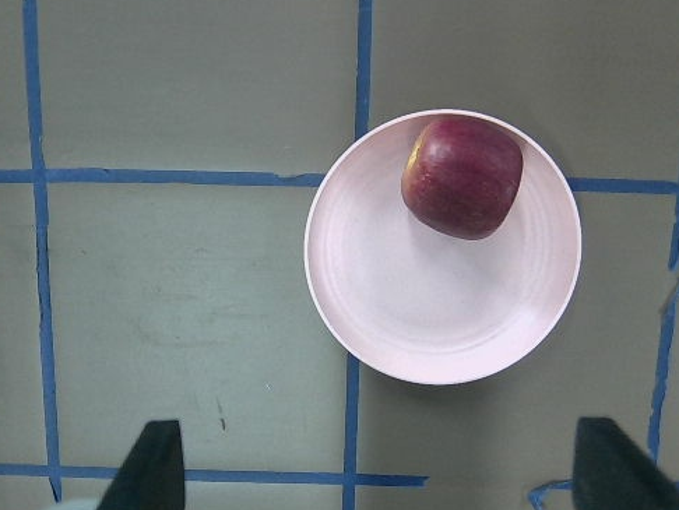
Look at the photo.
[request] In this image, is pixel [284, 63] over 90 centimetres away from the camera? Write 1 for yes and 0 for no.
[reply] 0
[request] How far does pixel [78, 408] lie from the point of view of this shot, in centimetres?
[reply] About 51.3 centimetres from the camera.
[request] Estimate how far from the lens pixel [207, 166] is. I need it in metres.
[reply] Approximately 0.487 metres.
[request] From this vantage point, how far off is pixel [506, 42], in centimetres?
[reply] Somewhere near 47.5 centimetres.
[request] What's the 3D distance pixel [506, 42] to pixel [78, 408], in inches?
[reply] 16.9 inches or so.
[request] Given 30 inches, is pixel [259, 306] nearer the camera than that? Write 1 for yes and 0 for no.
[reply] 1
